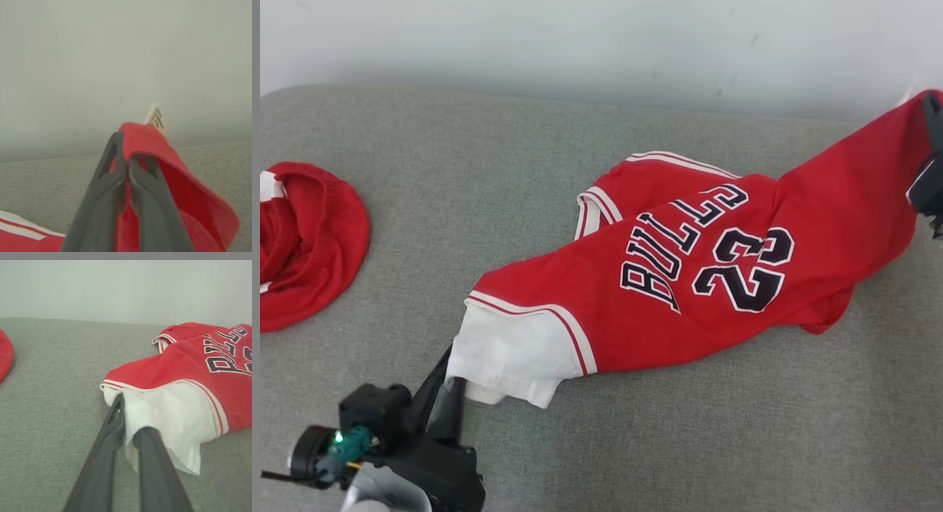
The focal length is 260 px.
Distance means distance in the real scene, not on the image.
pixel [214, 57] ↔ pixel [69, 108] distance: 25.1 centimeters
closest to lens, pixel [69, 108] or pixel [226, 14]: pixel [226, 14]
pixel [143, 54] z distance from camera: 36.5 centimeters
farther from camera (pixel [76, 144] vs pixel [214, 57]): pixel [76, 144]
